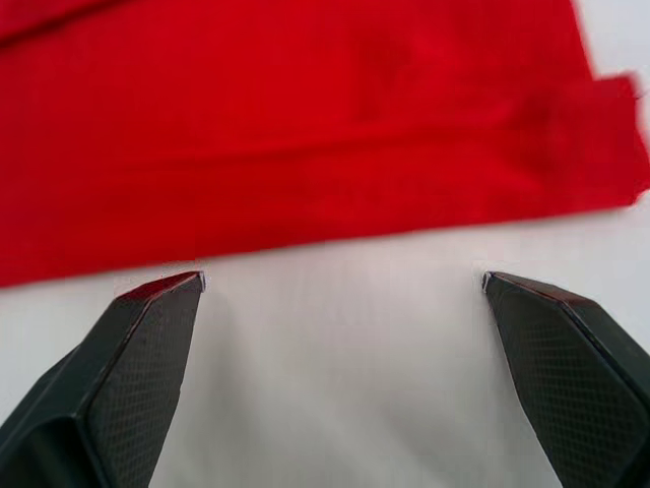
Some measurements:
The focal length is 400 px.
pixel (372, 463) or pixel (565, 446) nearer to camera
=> pixel (565, 446)
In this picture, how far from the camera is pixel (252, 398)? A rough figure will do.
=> roughly 4 inches
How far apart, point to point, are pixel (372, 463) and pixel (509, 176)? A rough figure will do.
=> roughly 3 inches
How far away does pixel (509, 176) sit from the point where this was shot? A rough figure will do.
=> roughly 4 inches
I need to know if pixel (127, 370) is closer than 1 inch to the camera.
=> no
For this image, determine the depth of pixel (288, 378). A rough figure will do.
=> roughly 4 inches
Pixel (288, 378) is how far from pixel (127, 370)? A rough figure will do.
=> roughly 2 inches
